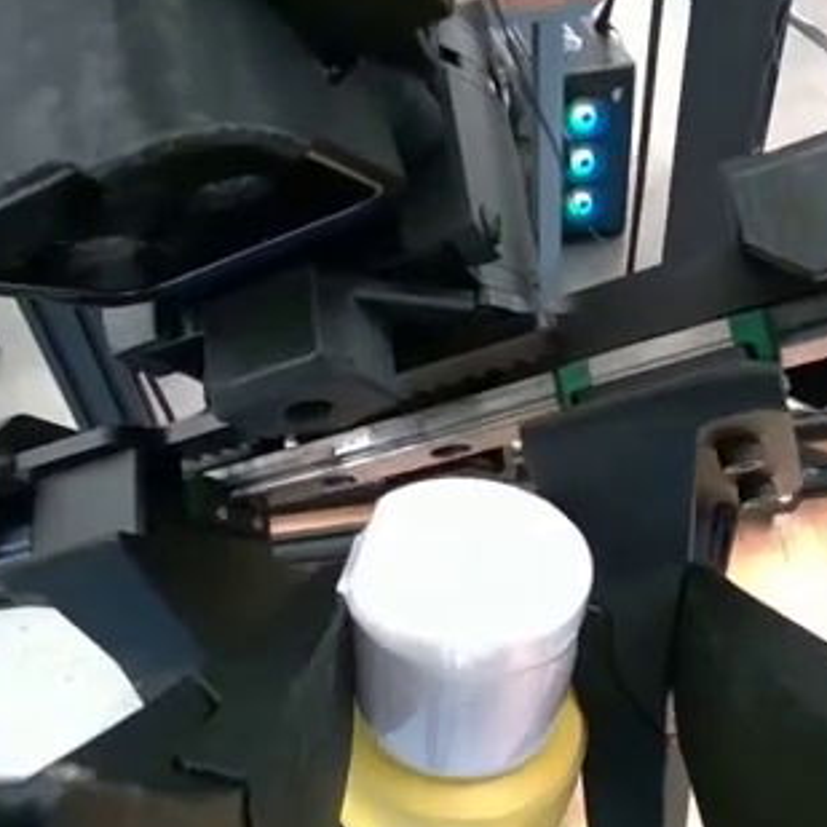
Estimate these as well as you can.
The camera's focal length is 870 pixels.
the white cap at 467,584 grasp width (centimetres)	2.2
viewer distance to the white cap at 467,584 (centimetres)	8.9
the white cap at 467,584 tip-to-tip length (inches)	1.3
